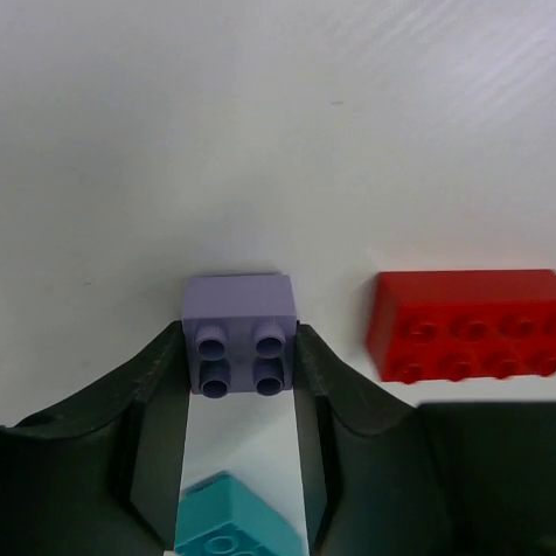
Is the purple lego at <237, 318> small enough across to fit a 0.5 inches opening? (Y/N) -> N
